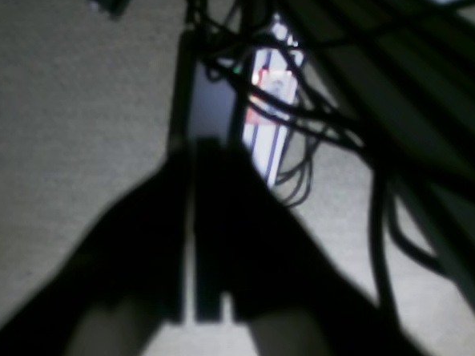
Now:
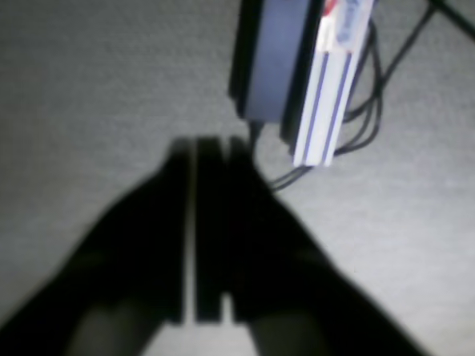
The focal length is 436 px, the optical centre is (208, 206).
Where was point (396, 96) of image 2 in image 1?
[326, 159]
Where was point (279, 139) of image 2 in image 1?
hidden
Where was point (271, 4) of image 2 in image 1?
[203, 80]
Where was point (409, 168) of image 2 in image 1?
[342, 222]
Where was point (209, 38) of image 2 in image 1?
[146, 106]
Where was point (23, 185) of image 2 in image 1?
out of view
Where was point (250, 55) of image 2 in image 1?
[185, 124]
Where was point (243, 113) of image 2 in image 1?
hidden
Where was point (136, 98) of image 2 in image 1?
[75, 158]
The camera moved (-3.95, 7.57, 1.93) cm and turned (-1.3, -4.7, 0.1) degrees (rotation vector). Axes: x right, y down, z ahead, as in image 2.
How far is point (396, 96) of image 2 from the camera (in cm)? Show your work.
Match in image 1: (326, 159)
Lens distortion: small
Without the rotation = (326, 159) rotated by (1.3, 4.7, -0.1) degrees = (366, 147)
Disparity in y = 147 − 96 = 51 px
Pixels from centre = 147 − 206 = -59 px
Depth = (focal length × move down − pixels from centre × move ahead) / disparity = (436 × 7.57 − (-59) × 1.93) / 51 = (3300.52 − (-113.87)) / 51 = 3414.39 / 51 = 66.9 cm
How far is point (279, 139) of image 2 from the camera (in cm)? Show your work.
Match in image 1: hidden, so can't triangulate
Depth by eye ≈ 70.3 cm
